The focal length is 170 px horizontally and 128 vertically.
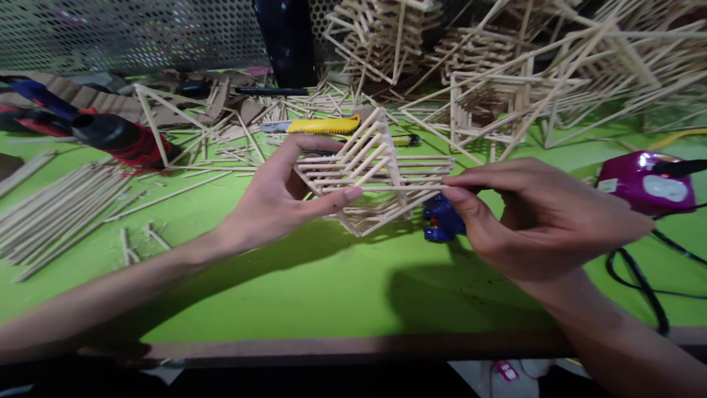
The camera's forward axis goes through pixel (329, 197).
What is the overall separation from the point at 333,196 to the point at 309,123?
0.238 metres

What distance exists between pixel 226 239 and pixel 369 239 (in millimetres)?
163

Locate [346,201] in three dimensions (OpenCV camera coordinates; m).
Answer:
(0.012, 0.004, 0.121)

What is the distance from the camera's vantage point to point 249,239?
120 mm

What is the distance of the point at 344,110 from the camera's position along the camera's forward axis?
1.022 feet

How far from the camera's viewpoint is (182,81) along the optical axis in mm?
335

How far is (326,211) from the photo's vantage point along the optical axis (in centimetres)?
11.6

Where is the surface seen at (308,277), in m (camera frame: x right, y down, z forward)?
(-0.026, 0.129, 0.210)

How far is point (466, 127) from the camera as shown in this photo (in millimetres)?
270

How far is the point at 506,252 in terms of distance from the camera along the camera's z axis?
0.110 metres

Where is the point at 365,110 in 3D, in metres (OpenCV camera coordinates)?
(0.060, -0.193, 0.290)

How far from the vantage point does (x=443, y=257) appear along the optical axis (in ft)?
0.687

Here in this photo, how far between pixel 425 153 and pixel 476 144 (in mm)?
85

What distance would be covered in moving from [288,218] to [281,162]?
0.177ft

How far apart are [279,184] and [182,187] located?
9.54 inches

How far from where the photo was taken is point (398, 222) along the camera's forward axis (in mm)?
229

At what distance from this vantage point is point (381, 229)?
0.740 ft
